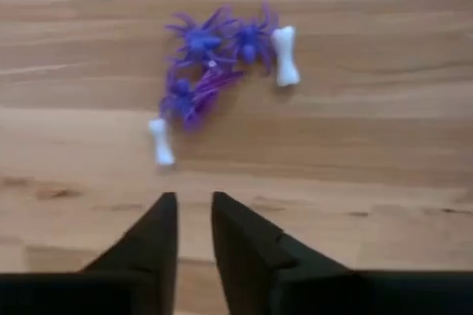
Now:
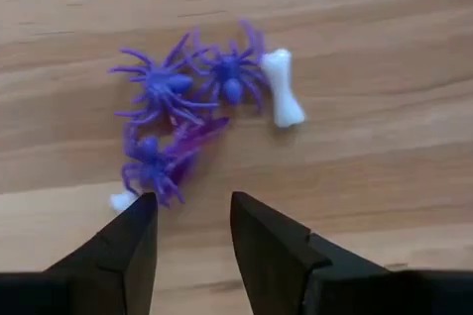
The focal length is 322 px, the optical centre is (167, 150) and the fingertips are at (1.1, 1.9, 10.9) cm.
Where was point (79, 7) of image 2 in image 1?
out of view
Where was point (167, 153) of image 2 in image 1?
[194, 92]
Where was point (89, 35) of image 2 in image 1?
[152, 0]
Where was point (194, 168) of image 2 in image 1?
[212, 107]
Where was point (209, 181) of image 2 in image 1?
[223, 120]
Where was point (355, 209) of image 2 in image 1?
[331, 161]
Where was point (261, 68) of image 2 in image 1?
[272, 39]
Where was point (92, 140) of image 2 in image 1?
[142, 76]
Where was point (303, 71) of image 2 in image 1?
[304, 46]
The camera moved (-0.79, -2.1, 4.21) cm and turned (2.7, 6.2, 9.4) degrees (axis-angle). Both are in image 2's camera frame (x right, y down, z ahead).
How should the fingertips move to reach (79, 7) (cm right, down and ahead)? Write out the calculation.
In image 1: out of view, so can't triangulate
Depth by eye ~ 10.2 cm
Right of the camera = (x - centre x) * depth / focal length = (79 - 167) * 10.2 / 322 = -2.8 cm
Down from the camera = (y - centre y) * depth / focal length = (7 - 150) * 10.2 / 322 = -4.5 cm
Offset = (right, down, depth) - fingertips = (-2.8, -4.5, 10.2) - (1.1, 1.9, 10.9) = (-3.9, -6.4, -0.7) cm
Would the fingertips close on that exact spot? no
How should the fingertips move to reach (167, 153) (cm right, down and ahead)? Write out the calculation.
In image 1: (194, 92)
Lens distortion: small
With the camera's turn undone = (194, 92) rotated by (-2.7, -6.2, -9.4) degrees = (151, 107)
Parallax in y = 107 - 153 = -46 px
Pixels from centre = 107 - 150 = -43 px
Depth = (focal length * move down - pixels from centre * move ahead) / parallax = (322 * (-2.1) - (-43) * 4.21) / (-46) = (-676.2 - (-181.03)) / (-46) = -495.17 / (-46) = 10.8 cm
Right of the camera = (x - centre x) * depth / focal length = (167 - 167) * 10.8 / 322 = 0.0 cm
Down from the camera = (y - centre y) * depth / focal length = (153 - 150) * 10.8 / 322 = 0.1 cm
Offset = (right, down, depth) - fingertips = (0.0, 0.1, 10.8) - (1.1, 1.9, 10.9) = (-1.1, -1.8, -0.1) cm
Would the fingertips close on that exact spot? maybe
